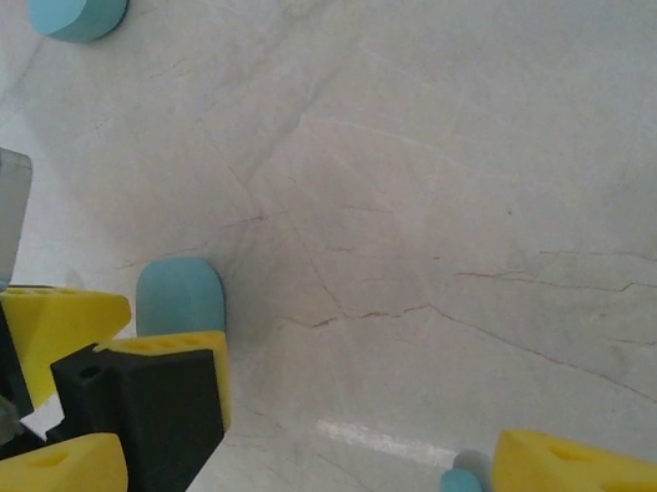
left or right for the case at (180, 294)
left
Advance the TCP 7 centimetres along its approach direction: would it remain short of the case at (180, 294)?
yes
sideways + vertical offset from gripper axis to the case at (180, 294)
left by 5.7 centimetres, down by 3.5 centimetres
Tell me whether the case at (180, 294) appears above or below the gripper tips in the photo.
above
